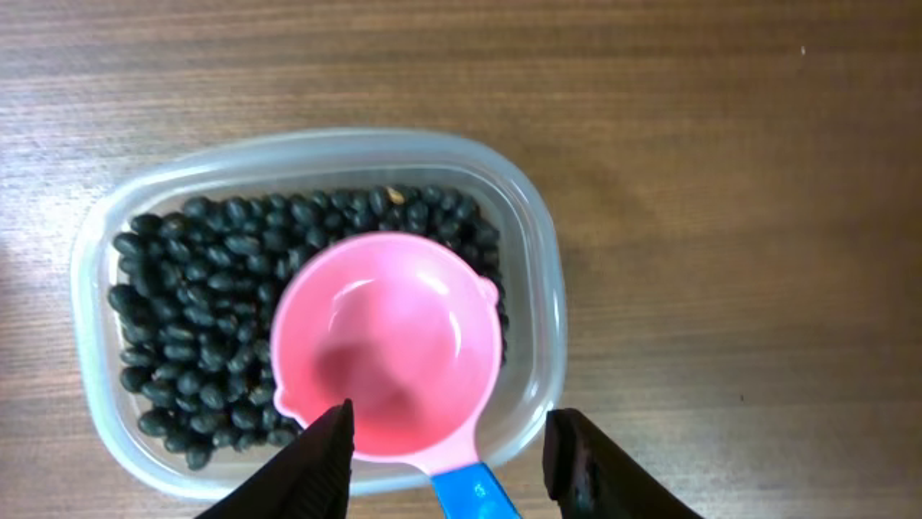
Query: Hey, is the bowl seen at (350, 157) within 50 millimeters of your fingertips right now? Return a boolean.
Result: False
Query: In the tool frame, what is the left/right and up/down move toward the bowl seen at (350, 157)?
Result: 34 millimeters to the left / 39 millimeters up
